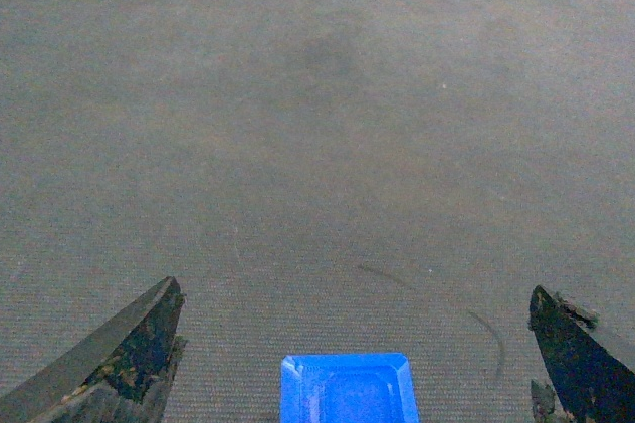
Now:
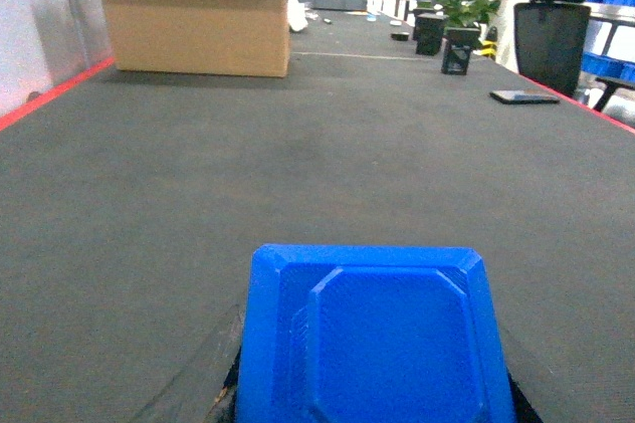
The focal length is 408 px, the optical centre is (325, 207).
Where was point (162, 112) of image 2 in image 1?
out of view
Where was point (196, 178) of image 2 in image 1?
[152, 104]
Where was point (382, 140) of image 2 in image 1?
[452, 44]
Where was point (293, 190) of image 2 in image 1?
[309, 135]
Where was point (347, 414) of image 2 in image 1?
moved
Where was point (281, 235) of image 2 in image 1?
[280, 235]
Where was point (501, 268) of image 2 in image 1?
out of view
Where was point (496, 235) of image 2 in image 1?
out of view
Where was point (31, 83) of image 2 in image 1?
out of view
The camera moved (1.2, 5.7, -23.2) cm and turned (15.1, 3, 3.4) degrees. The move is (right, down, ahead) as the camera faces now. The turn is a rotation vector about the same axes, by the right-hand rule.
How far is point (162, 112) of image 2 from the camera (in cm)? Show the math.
Match in image 1: out of view, so can't triangulate
Estimated depth ~ 83.4 cm
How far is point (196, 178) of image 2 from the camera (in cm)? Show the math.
Match in image 1: (152, 104)
Lens distortion: small
Without the rotation = (152, 104) rotated by (-15.1, -3, -3.4) degrees = (129, 223)
Shift in x = 129 - 196 = -67 px
Pixels from centre = 129 - 325 = -196 px
Depth = (focal length * move right - pixels from centre * move ahead) / shift = (408 * 1.2 - (-196) * (-23.2)) / (-67) = (489.6 - 4547.2) / (-67) = -4057.6 / (-67) = 60.6 cm
